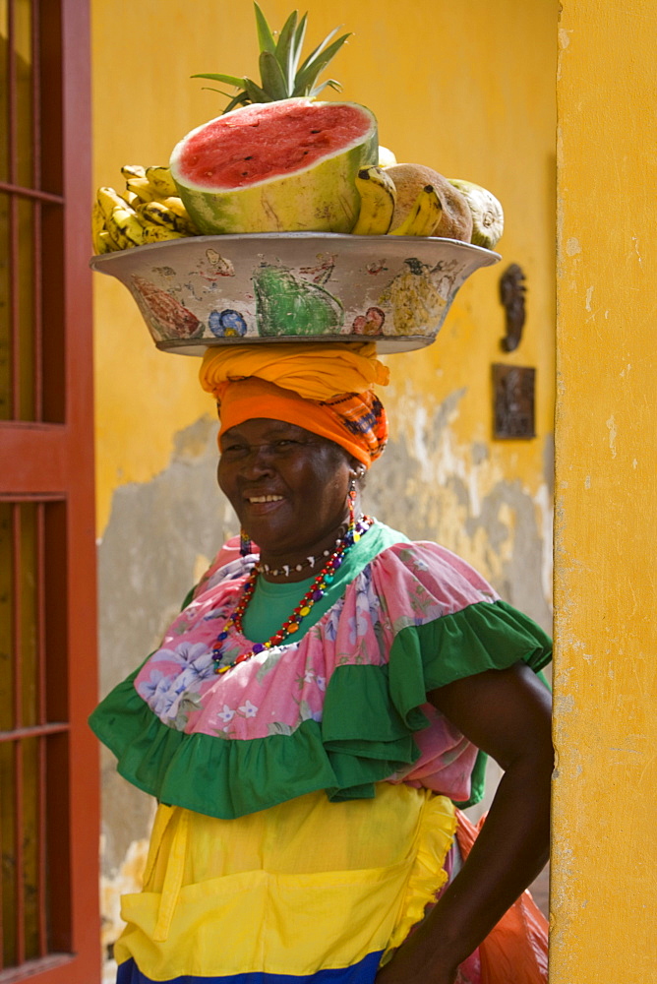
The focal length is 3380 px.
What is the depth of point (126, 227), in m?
3.725
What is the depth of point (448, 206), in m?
3.671
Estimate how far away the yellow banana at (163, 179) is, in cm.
379.7
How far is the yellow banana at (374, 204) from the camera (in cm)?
361.1
